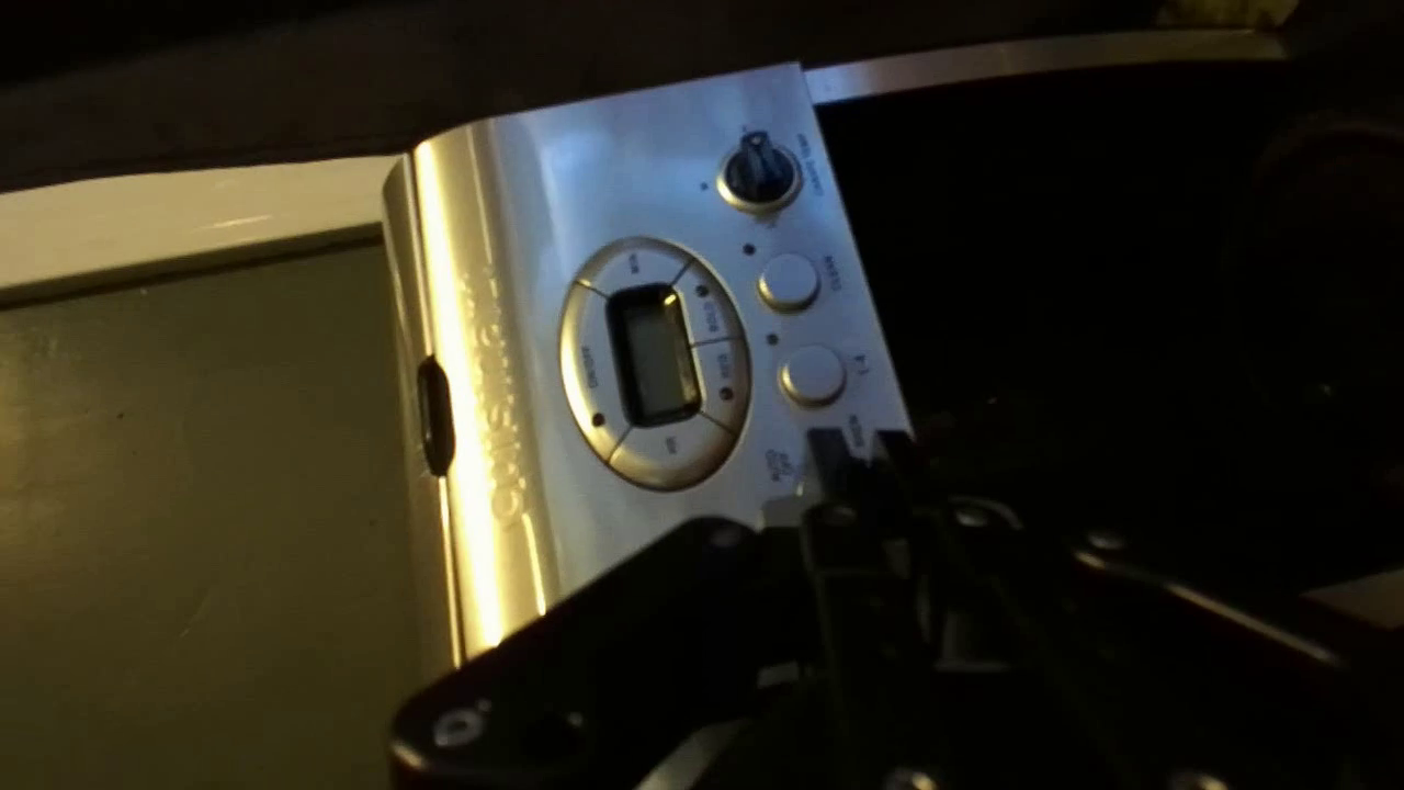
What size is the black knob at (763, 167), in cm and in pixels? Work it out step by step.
True span ≈ 1.7 cm
Endpoints: (735, 196), (781, 149)
Apparent span = √((781 − 735)² + (196 − 149)²) = 66 px
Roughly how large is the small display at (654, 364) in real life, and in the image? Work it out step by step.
True span ≈ 3.4 cm
Endpoints: (640, 288), (666, 421)
Apparent span = √((666 − 640)² + (421 − 288)²) = 136 px
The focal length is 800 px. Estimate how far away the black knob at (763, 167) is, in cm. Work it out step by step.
Distance = focal length × true span ÷ apparent span = 800 × 1.7 ÷ 66 = 20.6 cm
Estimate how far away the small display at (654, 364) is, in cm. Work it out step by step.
Distance = focal length × true span ÷ apparent span = 800 × 3.4 ÷ 136 = 20.0 cm
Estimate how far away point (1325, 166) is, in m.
0.287
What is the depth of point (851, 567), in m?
0.109
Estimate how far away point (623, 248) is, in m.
0.201
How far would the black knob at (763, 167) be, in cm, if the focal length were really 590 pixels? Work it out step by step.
Distance = focal length × true span ÷ apparent span = 590 × 1.7 ÷ 66 = 15.2 cm
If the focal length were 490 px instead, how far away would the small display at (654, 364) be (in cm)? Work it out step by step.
Distance = focal length × true span ÷ apparent span = 490 × 3.4 ÷ 136 = 12.2 cm
